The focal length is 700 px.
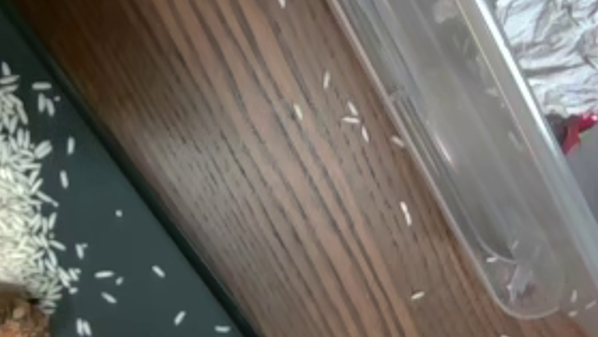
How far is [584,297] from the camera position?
318 millimetres

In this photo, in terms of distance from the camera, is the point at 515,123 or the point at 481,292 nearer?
the point at 515,123

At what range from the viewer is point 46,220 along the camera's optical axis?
246 millimetres

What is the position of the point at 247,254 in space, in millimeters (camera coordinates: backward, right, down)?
(-273, -21, 34)

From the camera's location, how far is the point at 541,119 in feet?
0.567

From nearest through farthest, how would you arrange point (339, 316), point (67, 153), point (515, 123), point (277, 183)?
point (515, 123) < point (67, 153) < point (277, 183) < point (339, 316)

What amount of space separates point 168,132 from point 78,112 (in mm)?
33

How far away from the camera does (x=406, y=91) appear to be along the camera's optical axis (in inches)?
10.59

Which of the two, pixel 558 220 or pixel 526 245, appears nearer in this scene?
pixel 558 220

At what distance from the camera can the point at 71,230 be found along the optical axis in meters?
0.249

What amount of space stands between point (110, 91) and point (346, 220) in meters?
0.105

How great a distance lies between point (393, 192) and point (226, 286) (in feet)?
0.251

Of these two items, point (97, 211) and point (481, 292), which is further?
point (481, 292)

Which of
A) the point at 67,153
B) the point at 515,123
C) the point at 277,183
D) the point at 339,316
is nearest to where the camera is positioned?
the point at 515,123

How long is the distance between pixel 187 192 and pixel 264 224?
3.3 cm

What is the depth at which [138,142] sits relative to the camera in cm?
25.1

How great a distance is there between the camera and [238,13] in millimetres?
249

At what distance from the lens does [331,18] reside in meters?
0.258

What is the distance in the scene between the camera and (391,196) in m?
0.283

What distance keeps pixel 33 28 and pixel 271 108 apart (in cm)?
8.8

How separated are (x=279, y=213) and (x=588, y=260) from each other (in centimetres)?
12.0

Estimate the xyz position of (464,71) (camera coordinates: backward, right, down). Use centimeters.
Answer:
(-26.7, 6.0, -3.5)

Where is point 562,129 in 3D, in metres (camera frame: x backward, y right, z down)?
(-0.264, 0.095, -0.014)
